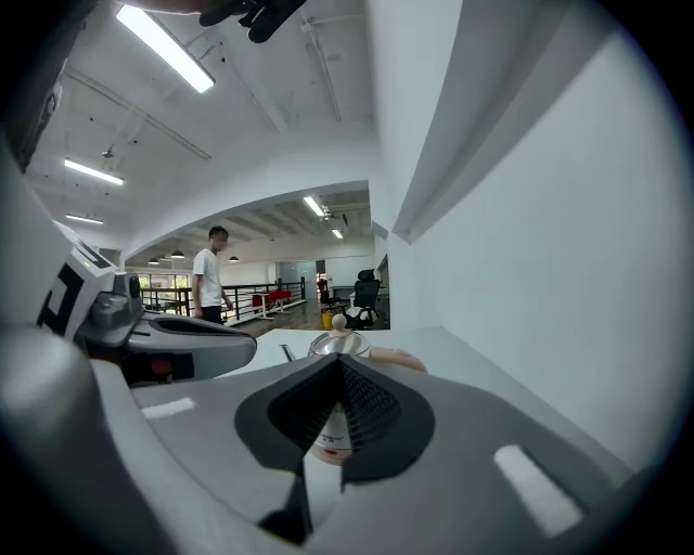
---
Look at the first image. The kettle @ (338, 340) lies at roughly twenty-four centimetres from the camera.
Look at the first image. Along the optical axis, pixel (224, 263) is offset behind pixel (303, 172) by three hundred forty centimetres.
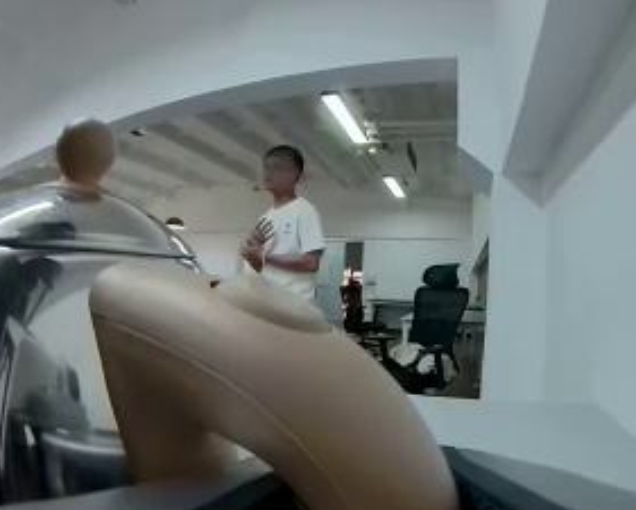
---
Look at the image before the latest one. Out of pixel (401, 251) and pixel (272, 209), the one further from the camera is pixel (272, 209).
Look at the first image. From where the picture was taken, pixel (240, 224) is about four hundred sixty-six centimetres away.
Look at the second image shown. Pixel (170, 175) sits five hundred sixty-three centimetres from the camera.
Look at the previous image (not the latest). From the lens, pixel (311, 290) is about five hundred six centimetres away.
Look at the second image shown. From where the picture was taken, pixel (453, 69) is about one hundred fifty-four centimetres away.
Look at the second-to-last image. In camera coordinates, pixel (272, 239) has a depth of five hundred eight centimetres.
